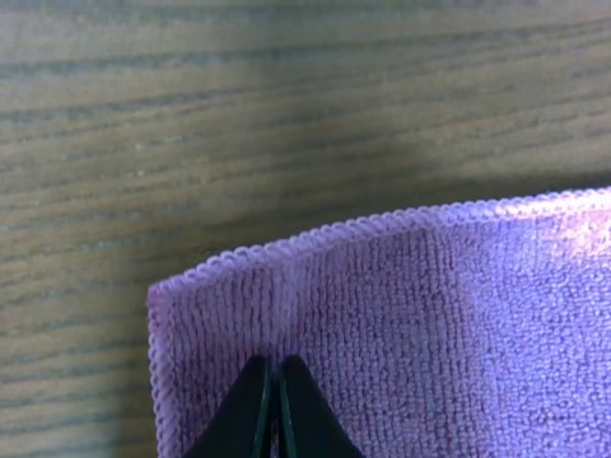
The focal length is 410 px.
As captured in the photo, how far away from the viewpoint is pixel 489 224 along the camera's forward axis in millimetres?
103

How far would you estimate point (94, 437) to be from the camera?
0.093m

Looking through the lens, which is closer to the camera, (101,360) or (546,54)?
(101,360)

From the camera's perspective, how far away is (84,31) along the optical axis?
0.365 feet

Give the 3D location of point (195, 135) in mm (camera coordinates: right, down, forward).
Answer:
(-29, -25, 108)

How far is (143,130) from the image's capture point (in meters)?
0.107

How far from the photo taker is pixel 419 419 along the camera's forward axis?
9.7 centimetres

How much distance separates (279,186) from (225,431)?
63 millimetres

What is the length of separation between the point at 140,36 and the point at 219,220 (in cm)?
5.8

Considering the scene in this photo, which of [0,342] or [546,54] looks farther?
[546,54]

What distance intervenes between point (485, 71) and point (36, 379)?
142 millimetres

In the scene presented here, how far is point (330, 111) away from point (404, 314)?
0.183 ft

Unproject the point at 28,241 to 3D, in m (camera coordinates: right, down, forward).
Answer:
(-0.071, 0.003, 0.100)

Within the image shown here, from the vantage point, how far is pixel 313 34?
4.55 inches

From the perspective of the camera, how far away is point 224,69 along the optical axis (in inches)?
4.41

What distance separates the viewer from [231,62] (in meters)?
0.113
